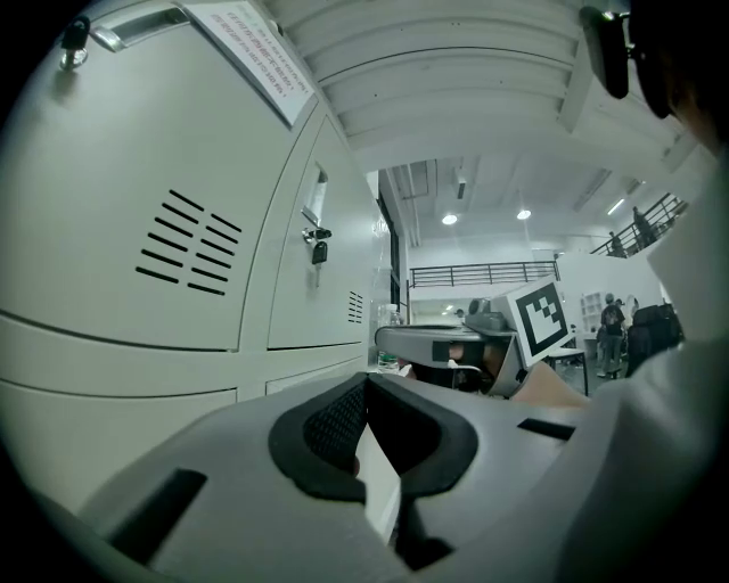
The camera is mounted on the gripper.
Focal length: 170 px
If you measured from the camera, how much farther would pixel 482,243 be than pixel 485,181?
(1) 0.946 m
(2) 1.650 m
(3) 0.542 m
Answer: 2
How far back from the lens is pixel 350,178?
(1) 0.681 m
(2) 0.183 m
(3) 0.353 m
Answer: 3
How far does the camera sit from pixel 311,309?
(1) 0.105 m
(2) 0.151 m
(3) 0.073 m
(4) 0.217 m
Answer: 4
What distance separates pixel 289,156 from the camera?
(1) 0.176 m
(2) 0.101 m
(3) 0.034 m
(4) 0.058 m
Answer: 1
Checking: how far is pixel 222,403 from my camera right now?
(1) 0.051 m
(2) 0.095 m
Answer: 2
